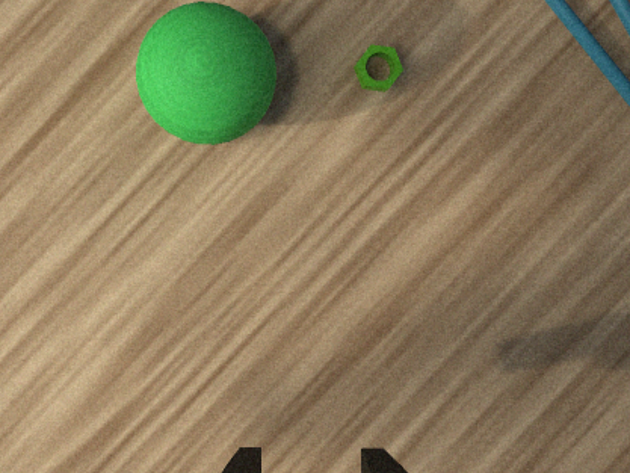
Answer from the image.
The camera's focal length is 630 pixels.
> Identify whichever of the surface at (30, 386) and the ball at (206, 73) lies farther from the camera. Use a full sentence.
Comparing how far the surface at (30, 386) and the ball at (206, 73) are from the camera, the farther is the surface at (30, 386).
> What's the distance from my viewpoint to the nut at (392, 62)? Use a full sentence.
Along the camera's viewing axis, the nut at (392, 62) is 19.7 cm out.
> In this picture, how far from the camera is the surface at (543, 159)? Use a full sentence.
The distance from the camera to the surface at (543, 159) is 20.9 cm.
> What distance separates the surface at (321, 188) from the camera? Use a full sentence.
Relative to the camera, the surface at (321, 188) sits at a depth of 20.3 cm.
